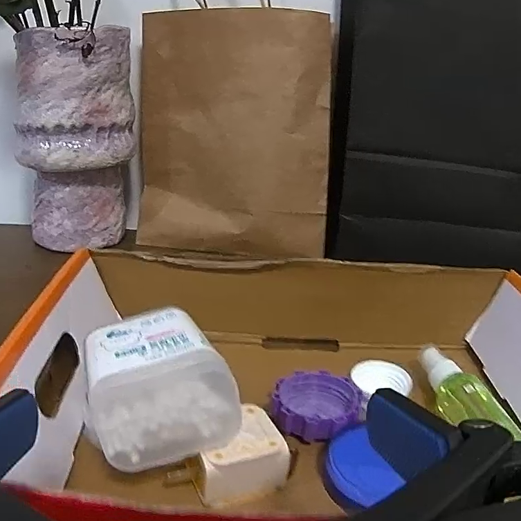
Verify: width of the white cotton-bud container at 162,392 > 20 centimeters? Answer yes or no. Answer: No
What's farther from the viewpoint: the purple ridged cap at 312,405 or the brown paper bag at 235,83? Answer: The brown paper bag
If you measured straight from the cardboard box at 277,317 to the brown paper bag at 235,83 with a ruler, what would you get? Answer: 27.0 centimeters
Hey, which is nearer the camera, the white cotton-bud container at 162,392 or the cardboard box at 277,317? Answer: The white cotton-bud container
